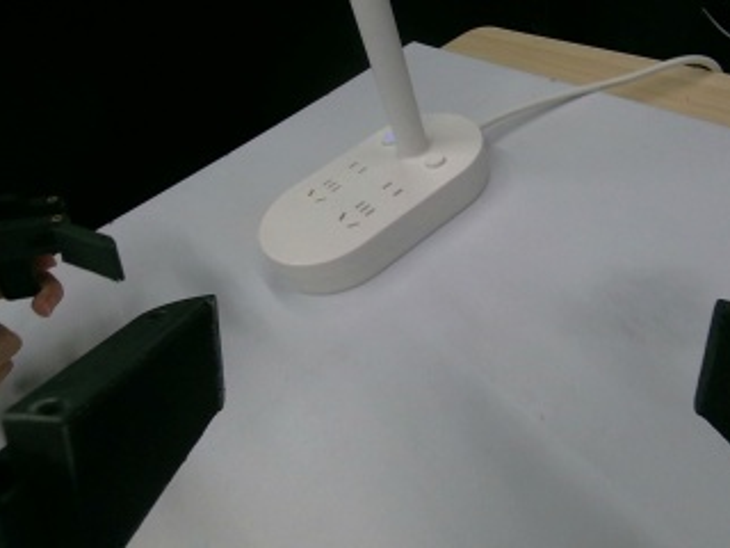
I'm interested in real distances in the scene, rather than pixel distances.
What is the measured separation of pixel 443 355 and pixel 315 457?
0.085m

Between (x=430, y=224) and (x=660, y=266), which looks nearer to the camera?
(x=660, y=266)

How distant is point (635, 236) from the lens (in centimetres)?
27.8

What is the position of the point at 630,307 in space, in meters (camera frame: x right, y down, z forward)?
(0.140, 0.017, 0.249)

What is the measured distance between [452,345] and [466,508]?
0.282 ft

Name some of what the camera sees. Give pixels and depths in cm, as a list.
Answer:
- upright stem [388,69]: 30.8 cm
- small round button [434,160]: 34.0 cm

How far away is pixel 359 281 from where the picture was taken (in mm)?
325

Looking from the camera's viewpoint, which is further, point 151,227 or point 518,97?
point 151,227

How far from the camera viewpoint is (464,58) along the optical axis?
50.4 centimetres

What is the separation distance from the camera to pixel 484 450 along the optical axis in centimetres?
22.6

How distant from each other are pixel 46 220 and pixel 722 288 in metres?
0.368

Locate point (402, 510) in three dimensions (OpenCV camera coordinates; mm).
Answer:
(17, 106, 222)

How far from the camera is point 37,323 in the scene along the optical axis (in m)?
0.421

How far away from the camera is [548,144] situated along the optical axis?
0.365 meters

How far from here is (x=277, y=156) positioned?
1.588 feet

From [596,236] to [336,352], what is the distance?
0.171 m

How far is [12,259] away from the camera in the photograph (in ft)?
0.942

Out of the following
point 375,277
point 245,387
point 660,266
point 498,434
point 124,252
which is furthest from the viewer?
point 124,252
